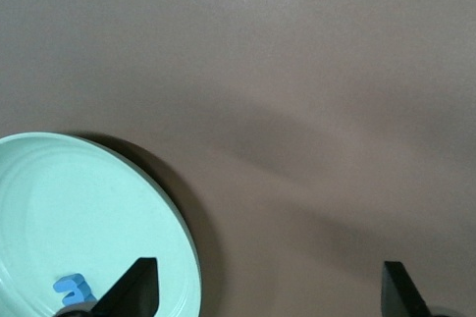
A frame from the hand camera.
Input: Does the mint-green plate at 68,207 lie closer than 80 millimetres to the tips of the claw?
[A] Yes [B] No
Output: [B]
